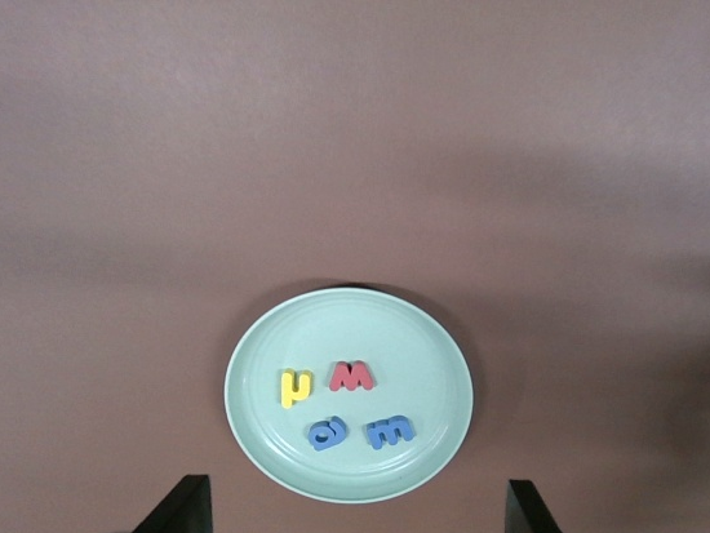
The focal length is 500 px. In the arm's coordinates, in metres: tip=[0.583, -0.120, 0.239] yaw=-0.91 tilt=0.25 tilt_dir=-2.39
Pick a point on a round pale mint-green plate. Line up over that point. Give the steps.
Round pale mint-green plate: pixel (316, 329)
Spot straight below the gripper: (369, 295)
Gap right in the image ~ -0.043 m
Gap up in the image ~ -0.031 m
Image right, in the arm's axes = (cos(yaw), sin(yaw)) = (cos(-0.91), sin(-0.91)) = (0.614, -0.790)
Image up, in the arm's axes = (-sin(yaw), cos(yaw)) = (0.790, 0.614)
Move = gap right * image right + gap up * image up = -0.043 * (0.614, -0.790) + (-0.031) * (0.790, 0.614) = (-0.051, 0.015) m
Target = tip + move = (0.583, -0.120) + (-0.051, 0.015) = (0.532, -0.105) m
Distance to move = sqrt((-0.051)**2 + 0.015**2) = 0.053 m
Lined up already (within 0.02 m)? 0.053 >= 0.02, so no
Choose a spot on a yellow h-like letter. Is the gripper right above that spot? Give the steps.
Yellow h-like letter: pixel (291, 394)
Spot straight below the gripper: (369, 295)
Gap right in the image ~ -0.068 m
Gap up in the image ~ -0.085 m
Image right, in the arm's axes = (cos(yaw), sin(yaw)) = (cos(-0.91), sin(-0.91)) = (0.614, -0.790)
Image up, in the arm's axes = (-sin(yaw), cos(yaw)) = (0.790, 0.614)
Move = gap right * image right + gap up * image up = -0.068 * (0.614, -0.790) + (-0.085) * (0.790, 0.614) = (-0.109, 0.002) m
Target = tip + move = (0.583, -0.120) + (-0.109, 0.002) = (0.474, -0.118) m
Distance to move = sqrt((-0.109)**2 + 0.002**2) = 0.109 m
Lined up (within 0.02 m)? 0.109 >= 0.02, so no
